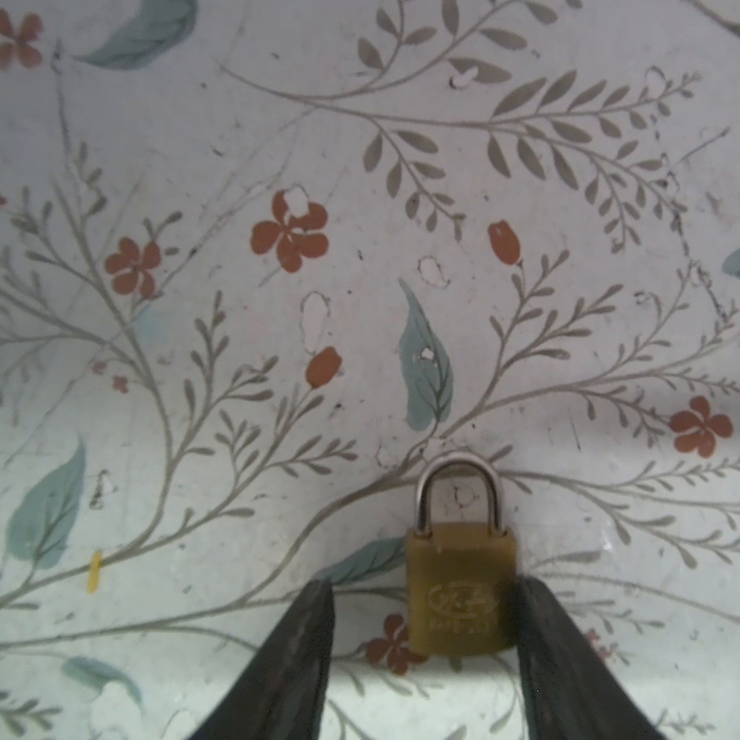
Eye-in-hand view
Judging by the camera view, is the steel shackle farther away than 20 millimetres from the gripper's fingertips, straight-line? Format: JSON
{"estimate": true}
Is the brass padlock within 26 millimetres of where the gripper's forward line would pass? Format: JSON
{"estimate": true}
